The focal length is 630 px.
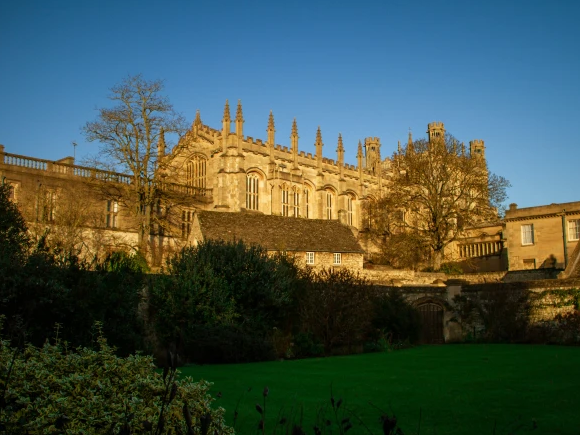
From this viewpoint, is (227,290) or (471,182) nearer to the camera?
(227,290)

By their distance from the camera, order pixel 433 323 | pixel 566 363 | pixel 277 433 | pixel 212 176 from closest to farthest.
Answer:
pixel 277 433 → pixel 566 363 → pixel 433 323 → pixel 212 176

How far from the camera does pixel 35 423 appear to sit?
462cm

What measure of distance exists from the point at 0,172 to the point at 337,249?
18.4 metres

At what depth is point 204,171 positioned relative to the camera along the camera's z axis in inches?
2061

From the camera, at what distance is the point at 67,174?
36.9 m

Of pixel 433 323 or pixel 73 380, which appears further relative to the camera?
pixel 433 323

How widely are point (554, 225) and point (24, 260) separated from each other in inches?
1397

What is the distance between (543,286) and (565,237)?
66.0 ft

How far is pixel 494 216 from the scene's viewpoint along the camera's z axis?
44.4 m

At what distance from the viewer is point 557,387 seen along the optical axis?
11006mm

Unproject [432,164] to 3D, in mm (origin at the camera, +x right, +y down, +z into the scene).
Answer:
(10149, -3776, 44324)

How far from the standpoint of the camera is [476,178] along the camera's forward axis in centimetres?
4334

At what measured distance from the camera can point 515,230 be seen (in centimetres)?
4464

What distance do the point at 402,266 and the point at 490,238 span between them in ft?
35.8

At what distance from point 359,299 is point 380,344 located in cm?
197

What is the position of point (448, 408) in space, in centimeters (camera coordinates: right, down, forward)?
(237, 286, 932)

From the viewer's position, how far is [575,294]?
22.4m

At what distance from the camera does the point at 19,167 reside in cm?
3474

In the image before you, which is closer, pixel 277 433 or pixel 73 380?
pixel 73 380

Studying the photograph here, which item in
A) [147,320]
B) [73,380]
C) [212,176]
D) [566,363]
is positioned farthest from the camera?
[212,176]

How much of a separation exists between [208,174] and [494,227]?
24.4 metres

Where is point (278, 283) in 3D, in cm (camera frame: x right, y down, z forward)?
(-42, 247, 2369)
